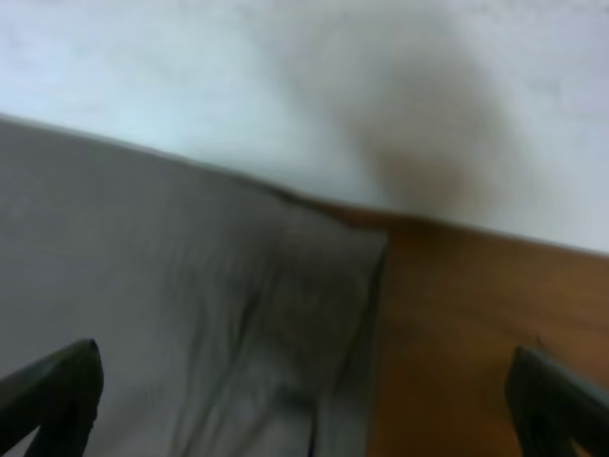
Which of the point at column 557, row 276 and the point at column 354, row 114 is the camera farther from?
The point at column 557, row 276 is more distant.
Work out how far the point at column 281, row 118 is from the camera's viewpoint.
Depth: 20.0 centimetres.
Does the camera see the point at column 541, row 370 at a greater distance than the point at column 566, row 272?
nope
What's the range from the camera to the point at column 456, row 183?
I'd say 22.4 centimetres.
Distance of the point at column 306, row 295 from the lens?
22.5 centimetres from the camera.
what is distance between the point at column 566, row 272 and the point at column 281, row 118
Straight line: 19.3 centimetres.
